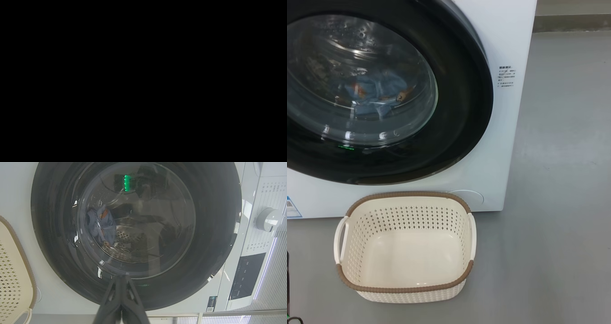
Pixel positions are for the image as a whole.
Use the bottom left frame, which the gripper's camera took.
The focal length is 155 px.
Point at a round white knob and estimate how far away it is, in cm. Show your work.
Pixel: (268, 218)
Endpoints: (257, 216), (280, 223)
Size in the image = √((280 - 257)² + (223 - 216)²) = 24 px
True size ≈ 5.9 cm
Depth = focal length · true size / size in the image = 155 · 5.9 / 24 = 38.1 cm
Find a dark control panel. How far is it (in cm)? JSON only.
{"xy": [243, 276], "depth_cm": 45.7}
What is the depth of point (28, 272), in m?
0.472
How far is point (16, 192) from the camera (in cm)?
37.6
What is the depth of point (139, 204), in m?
0.389
